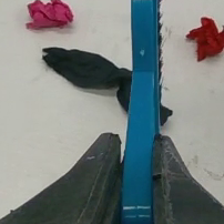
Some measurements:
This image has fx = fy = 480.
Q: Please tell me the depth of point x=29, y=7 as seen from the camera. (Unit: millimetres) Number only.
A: 480
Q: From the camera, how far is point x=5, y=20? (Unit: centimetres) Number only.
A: 49
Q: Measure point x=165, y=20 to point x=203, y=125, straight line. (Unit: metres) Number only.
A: 0.14
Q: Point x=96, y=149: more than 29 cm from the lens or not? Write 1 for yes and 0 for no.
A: 0
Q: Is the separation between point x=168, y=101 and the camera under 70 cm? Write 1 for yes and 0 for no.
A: 1
